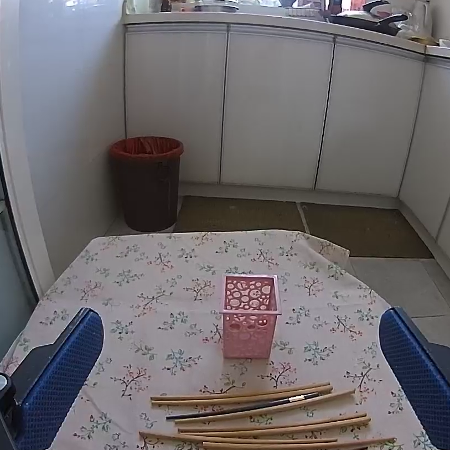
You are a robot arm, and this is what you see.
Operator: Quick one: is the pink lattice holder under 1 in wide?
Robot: no
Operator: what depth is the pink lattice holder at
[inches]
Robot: 19.1 in
